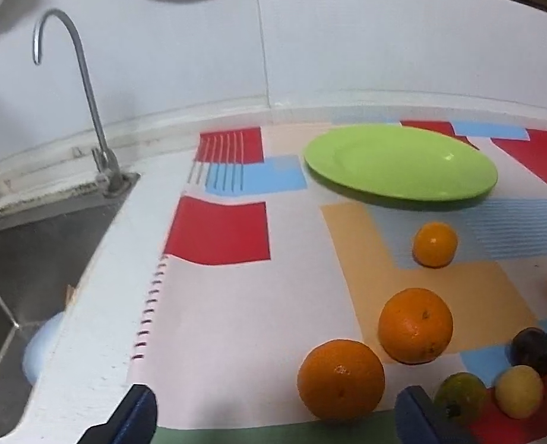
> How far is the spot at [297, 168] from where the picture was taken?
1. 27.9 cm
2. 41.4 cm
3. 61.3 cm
2
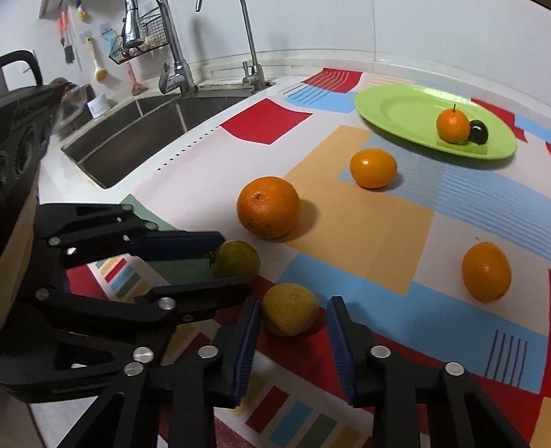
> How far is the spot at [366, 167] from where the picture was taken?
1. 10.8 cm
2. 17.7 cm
2
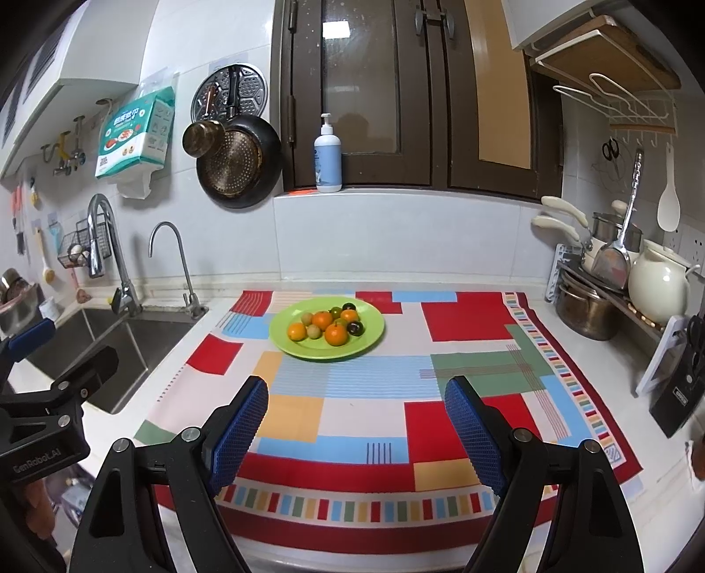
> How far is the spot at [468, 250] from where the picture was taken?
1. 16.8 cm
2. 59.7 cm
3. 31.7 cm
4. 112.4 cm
2
